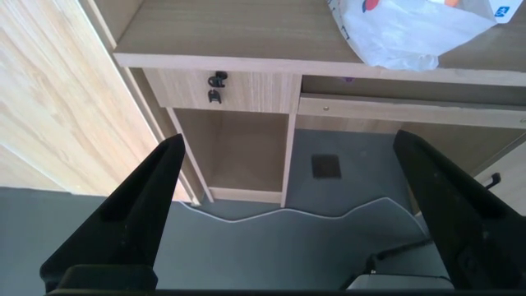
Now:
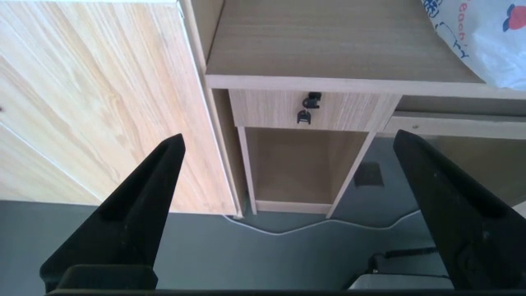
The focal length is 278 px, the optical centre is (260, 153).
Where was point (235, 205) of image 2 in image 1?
[187, 191]
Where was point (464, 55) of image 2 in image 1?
[348, 37]
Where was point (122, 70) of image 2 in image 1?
[38, 47]
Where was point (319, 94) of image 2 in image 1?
[224, 74]
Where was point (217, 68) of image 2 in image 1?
[126, 47]
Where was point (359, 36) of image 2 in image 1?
[265, 21]
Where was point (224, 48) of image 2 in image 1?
[137, 30]
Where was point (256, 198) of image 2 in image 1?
[209, 185]
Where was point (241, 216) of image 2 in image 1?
[198, 203]
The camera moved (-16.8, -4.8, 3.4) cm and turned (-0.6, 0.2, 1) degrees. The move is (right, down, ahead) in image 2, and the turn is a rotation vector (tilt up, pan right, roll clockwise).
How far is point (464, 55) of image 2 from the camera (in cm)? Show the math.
Same point in image 1: (348, 37)
Lens distortion: small
Without the rotation = (348, 37) rotated by (0.6, -0.2, -1) degrees = (345, 32)
Disparity in x = 345 - 464 = -119 px
Pixels from centre = 345 - 260 = 85 px
Depth = (focal length * move right - pixels from centre * move ahead) / disparity = (278 * (-16.8) - 85 * 3.4) / (-119) = (-4670.4 - 289) / (-119) = -4959.4 / (-119) = 41.7 cm
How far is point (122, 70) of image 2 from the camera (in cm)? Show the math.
Same point in image 1: (38, 47)
Lens distortion: small
Without the rotation = (38, 47) rotated by (0.6, -0.2, -1) degrees = (34, 47)
Disparity in x = 34 - 122 = -88 px
Pixels from centre = 34 - 260 = -226 px
Depth = (focal length * move right - pixels from centre * move ahead) / disparity = (278 * (-16.8) - (-226) * 3.4) / (-88) = (-4670.4 - (-768.4)) / (-88) = -3902 / (-88) = 44.3 cm
